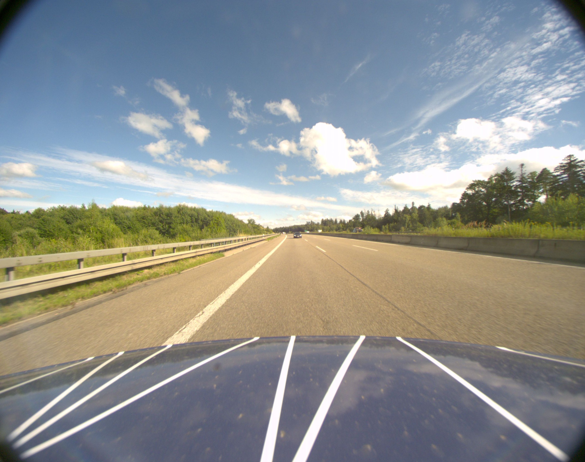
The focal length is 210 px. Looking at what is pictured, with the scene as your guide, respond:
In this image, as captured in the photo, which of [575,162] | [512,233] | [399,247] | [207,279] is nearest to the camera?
[207,279]

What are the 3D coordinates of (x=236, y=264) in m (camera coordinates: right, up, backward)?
(-2.99, -1.66, -10.74)

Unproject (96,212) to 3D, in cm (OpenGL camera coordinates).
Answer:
(-3612, 380, -3767)

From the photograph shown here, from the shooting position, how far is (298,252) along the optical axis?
1622 cm

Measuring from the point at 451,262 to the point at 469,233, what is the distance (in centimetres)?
630

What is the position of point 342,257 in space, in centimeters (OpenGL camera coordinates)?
(283, -143, -1187)

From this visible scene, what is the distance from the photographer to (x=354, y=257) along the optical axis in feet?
38.5

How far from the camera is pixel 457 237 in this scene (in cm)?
1387

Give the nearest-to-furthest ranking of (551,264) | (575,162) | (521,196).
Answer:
1. (551,264)
2. (575,162)
3. (521,196)

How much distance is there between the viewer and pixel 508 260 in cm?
925

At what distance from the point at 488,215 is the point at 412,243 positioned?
84410mm

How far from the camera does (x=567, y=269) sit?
23.3 feet

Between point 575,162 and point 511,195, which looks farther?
point 511,195

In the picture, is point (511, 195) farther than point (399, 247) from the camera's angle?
Yes

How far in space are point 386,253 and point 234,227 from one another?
67.0m

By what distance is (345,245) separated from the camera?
2093 centimetres

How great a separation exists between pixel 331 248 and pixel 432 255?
7853 mm

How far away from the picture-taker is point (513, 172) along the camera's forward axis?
66221 mm

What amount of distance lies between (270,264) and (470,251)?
11.9 meters

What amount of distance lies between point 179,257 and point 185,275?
50.3 inches

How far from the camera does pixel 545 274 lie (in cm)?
651

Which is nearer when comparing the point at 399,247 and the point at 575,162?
the point at 399,247

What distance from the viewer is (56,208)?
237 feet
